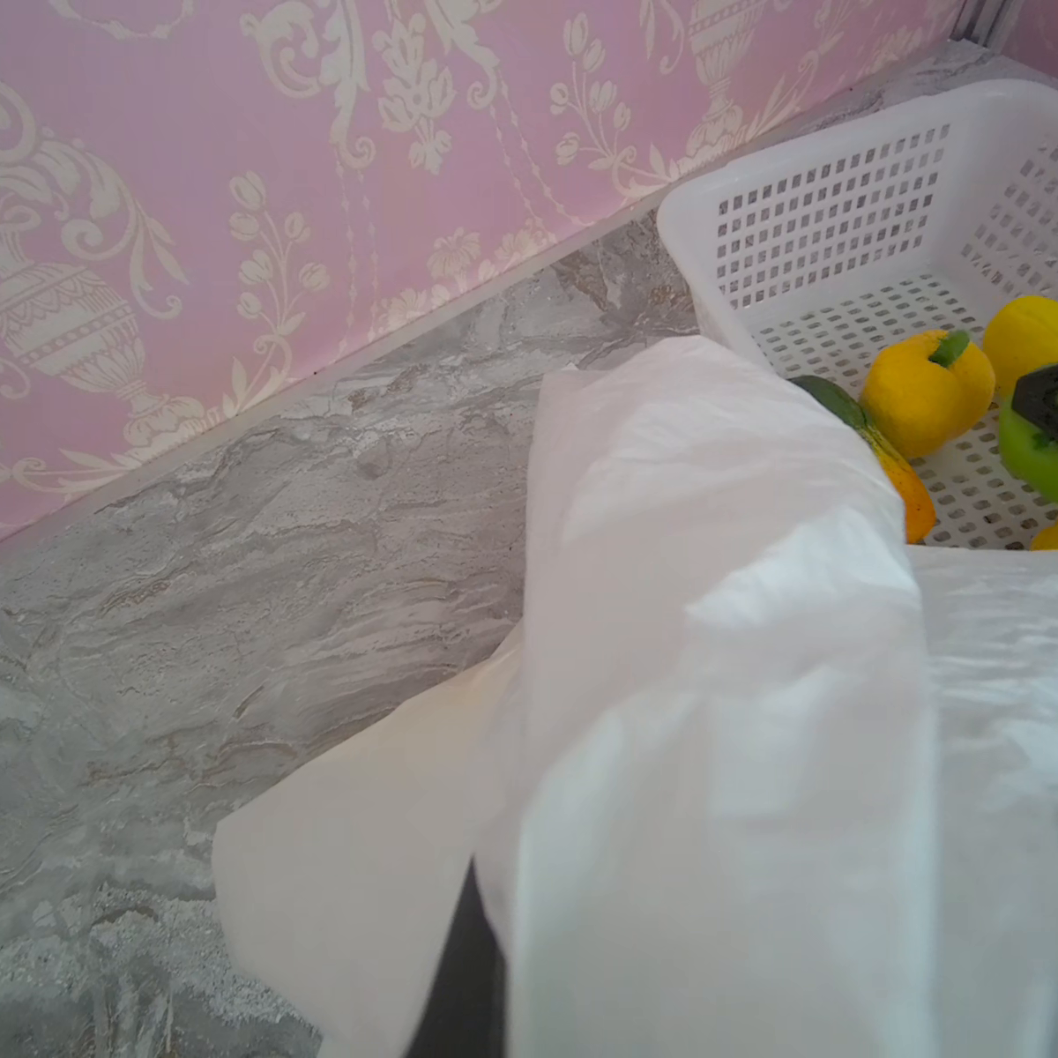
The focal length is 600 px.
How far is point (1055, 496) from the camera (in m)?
0.286
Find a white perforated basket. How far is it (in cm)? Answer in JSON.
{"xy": [974, 196], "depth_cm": 41.7}
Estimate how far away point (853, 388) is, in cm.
41.3
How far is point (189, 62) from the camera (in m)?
0.347
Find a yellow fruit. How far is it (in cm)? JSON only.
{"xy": [927, 391], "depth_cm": 33.9}
